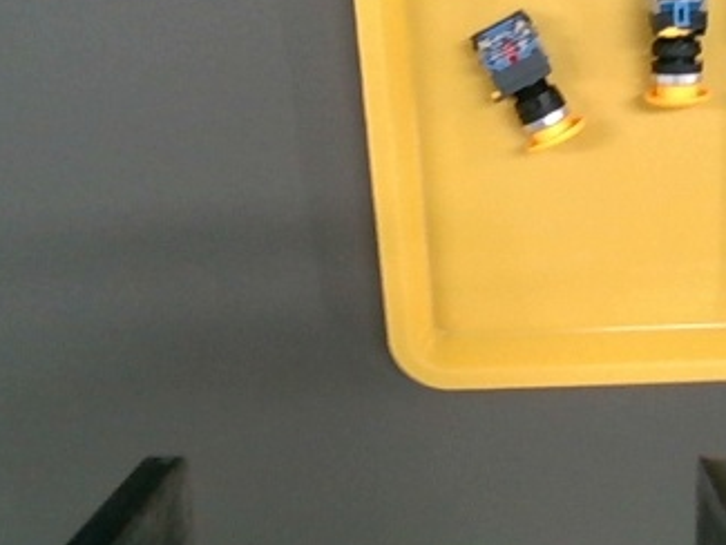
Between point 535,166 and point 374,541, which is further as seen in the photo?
point 374,541

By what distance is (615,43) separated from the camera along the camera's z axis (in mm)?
485

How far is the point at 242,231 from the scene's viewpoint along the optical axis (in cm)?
57.3

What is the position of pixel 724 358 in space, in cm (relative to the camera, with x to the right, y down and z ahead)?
(22.8, 5.5, 52.8)

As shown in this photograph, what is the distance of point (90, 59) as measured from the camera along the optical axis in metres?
0.548

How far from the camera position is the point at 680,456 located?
0.581 metres

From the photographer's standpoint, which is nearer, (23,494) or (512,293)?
(512,293)

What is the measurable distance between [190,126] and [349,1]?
12.9 centimetres

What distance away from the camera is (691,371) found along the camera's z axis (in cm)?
53.4

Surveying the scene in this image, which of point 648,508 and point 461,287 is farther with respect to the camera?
point 648,508

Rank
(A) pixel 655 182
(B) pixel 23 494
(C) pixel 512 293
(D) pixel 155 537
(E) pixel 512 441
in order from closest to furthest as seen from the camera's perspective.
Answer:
1. (D) pixel 155 537
2. (A) pixel 655 182
3. (C) pixel 512 293
4. (E) pixel 512 441
5. (B) pixel 23 494

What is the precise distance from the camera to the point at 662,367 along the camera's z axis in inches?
21.09

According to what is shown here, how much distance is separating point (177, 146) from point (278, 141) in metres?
0.065

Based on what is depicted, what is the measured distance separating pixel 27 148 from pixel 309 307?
8.07 inches

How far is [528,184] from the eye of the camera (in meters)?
0.527

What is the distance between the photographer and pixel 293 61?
0.525m

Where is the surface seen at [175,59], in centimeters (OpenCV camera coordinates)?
(-11.4, -13.1, 53.8)

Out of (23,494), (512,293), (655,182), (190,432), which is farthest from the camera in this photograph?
(23,494)

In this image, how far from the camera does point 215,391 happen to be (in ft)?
2.038

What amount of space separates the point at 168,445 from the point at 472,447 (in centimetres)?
21.3

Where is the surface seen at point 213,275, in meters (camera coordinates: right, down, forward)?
(-0.096, 0.001, 0.589)

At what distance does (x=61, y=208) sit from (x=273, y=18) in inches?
7.53

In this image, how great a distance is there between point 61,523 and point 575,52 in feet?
1.639
